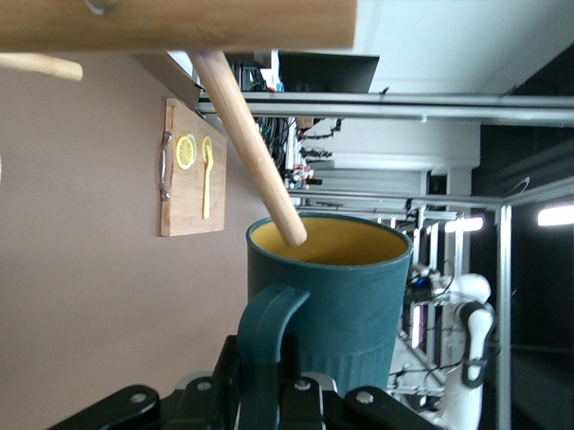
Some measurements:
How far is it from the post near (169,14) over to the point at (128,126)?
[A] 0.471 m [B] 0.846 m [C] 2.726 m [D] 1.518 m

A

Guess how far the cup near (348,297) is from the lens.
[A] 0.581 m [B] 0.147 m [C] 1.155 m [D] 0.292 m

B

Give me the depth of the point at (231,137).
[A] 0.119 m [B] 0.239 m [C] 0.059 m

A

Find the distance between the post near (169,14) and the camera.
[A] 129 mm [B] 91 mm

B

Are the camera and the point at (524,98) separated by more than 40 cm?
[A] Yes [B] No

A

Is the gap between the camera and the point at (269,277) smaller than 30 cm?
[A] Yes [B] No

A

